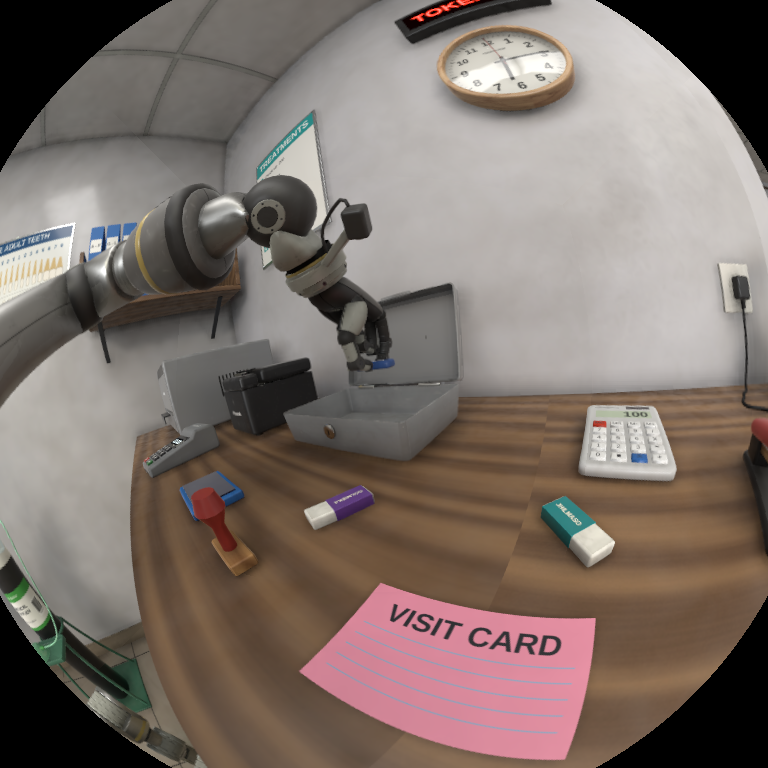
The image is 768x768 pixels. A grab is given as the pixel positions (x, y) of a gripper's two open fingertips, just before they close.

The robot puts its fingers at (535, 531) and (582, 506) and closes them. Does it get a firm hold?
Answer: Yes

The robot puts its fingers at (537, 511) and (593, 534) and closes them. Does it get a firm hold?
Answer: No

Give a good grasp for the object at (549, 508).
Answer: [[548, 546], [597, 520]]

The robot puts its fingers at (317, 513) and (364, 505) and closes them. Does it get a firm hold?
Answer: No

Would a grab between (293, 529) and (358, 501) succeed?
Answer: No

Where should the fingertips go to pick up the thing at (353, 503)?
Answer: [[301, 528], [379, 494]]

